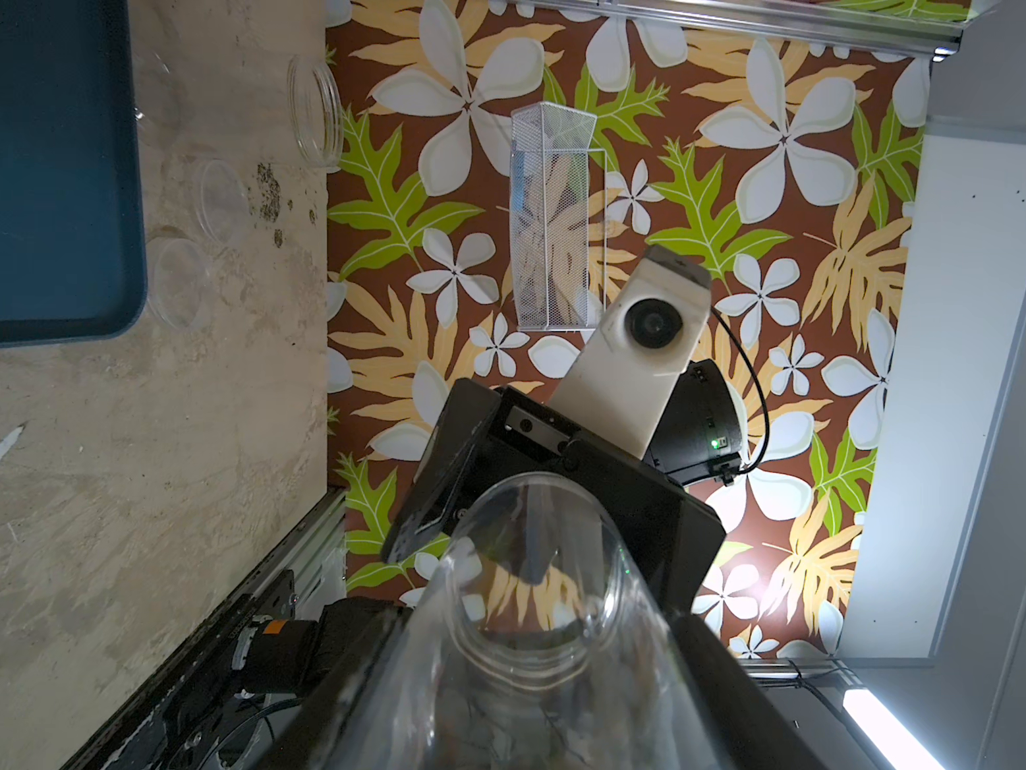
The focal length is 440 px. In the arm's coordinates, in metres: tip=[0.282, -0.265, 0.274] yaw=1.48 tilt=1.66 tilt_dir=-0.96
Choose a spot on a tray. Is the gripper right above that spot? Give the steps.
Tray: at (45, 172)
Where the gripper would land: left of the image
Error right in the image ≈ -0.127 m (measured in the arm's xy plane; from this camera angle, the point appears right of the landing spot)
Error up in the image ≈ -0.186 m
Image right, in the arm's axes = (cos(yaw), sin(yaw)) = (cos(1.48), sin(1.48)) = (0.091, 0.996)
Image up, in the arm's axes = (-sin(yaw), cos(yaw)) = (-0.996, 0.091)
Move = error right × image right + error up × image up = -0.127 × (0.091, 0.996) + (-0.186) × (-0.996, 0.091) = (0.174, -0.143) m
Goal = tip + move = (0.282, -0.265) + (0.174, -0.143) = (0.456, -0.408) m
Length of the move = √(0.174² + (-0.143)²) = 0.225 m
Lined up (within 0.02 m)? 0.225 ≥ 0.02, so no
